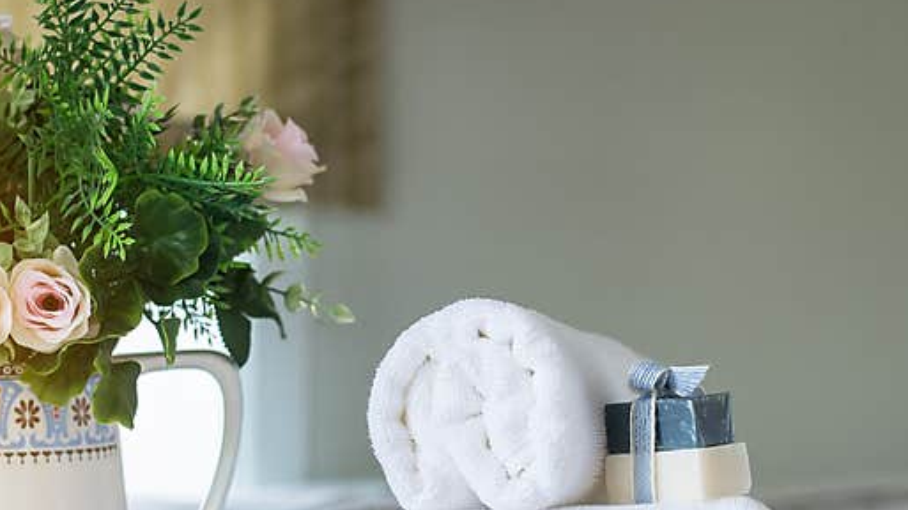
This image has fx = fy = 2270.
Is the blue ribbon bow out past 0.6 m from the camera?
Yes.
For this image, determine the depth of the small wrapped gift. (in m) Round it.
Around 1.3 m.
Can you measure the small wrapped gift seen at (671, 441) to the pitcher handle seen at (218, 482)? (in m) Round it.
Around 0.3 m.
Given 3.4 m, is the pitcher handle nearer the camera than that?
Yes.
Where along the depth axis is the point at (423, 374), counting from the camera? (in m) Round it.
Around 1.3 m.
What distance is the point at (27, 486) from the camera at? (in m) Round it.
Around 1.3 m.
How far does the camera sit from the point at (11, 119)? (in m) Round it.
Around 1.3 m.
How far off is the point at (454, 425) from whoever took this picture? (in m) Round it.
Around 1.3 m.
